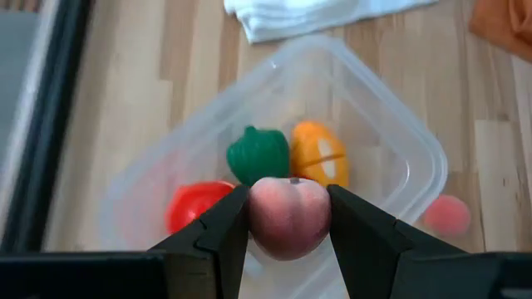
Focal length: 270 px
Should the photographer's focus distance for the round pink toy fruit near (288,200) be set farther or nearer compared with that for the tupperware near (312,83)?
nearer

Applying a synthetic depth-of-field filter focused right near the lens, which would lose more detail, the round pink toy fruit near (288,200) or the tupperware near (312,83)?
the tupperware

